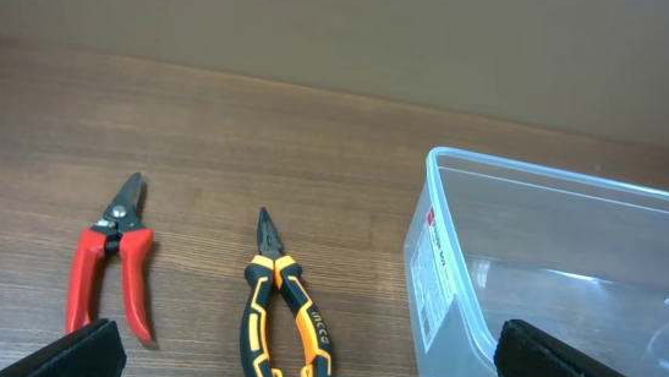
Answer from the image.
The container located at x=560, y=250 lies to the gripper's right.
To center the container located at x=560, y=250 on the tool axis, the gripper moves 0.22 m to the right and 0.12 m down.
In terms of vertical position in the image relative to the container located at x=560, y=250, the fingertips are further down.
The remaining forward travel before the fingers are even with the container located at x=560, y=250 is 0.22 m.
